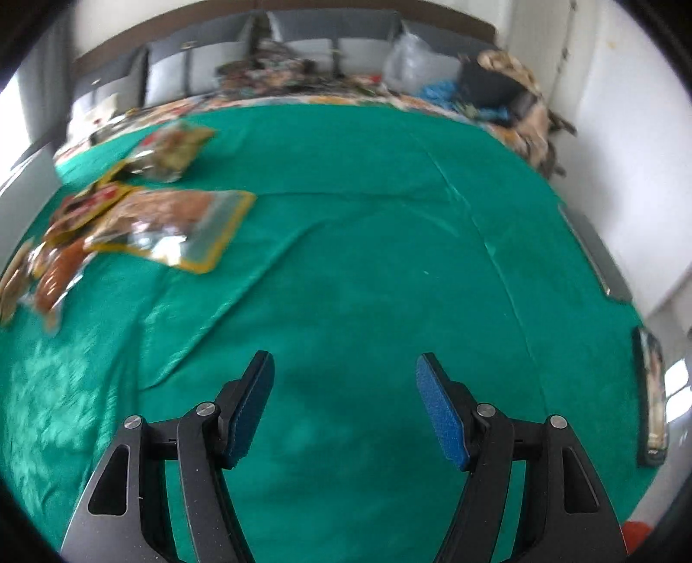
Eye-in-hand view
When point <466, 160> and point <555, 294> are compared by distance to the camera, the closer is point <555, 294>.
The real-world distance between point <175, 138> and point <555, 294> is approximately 0.392 meters.
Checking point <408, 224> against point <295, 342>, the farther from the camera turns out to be point <408, 224>.
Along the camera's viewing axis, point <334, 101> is 0.702 meters out.
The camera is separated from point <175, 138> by 0.206 meters.
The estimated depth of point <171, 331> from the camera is 0.131 meters.
